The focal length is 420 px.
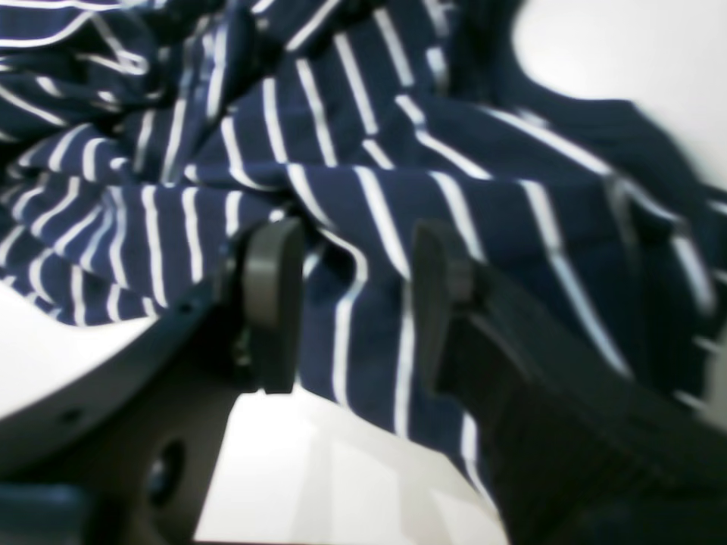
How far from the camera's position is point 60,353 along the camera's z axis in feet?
0.870

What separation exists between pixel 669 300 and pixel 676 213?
0.115 feet

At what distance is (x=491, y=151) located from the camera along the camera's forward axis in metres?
0.185

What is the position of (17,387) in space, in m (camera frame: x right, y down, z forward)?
(-0.236, 0.078, 0.274)

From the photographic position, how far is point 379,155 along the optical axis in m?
0.203

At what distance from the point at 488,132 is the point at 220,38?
18.3cm

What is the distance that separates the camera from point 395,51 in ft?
0.738

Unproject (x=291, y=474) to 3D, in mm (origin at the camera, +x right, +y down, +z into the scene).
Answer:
(-37, 103, 210)

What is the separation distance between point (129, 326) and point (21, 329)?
4.61 inches

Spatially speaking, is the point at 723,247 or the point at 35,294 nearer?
the point at 723,247

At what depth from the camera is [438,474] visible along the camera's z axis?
193mm

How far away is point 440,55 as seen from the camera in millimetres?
223

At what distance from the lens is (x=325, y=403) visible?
21.3cm

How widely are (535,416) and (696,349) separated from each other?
137 mm

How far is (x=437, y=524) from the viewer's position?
0.189 meters

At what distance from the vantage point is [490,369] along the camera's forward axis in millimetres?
77

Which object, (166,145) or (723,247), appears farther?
(166,145)

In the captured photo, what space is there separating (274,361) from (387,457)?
13.0cm

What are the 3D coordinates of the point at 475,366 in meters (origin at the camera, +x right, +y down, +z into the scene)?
(0.022, 0.019, 0.082)

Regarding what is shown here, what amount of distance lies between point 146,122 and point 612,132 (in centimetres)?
27.7

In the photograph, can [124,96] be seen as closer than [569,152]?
No
